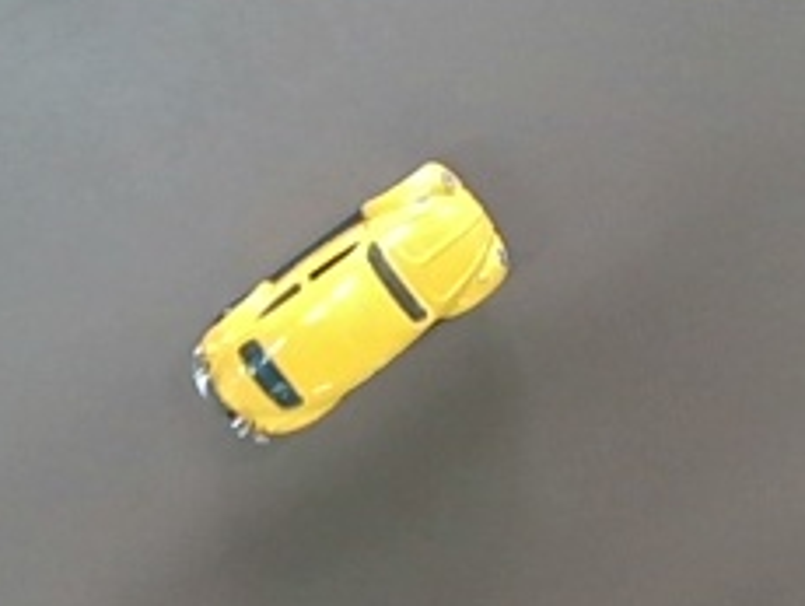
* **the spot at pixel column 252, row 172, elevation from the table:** 0.0 centimeters
